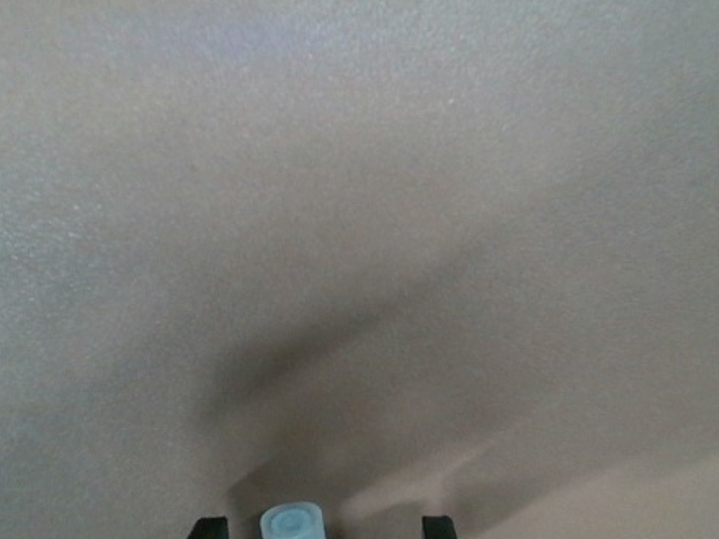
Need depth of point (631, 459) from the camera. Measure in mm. approx. 162 mm
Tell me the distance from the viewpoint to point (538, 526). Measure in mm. approx. 166 mm
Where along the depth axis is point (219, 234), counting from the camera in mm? approx. 141 mm
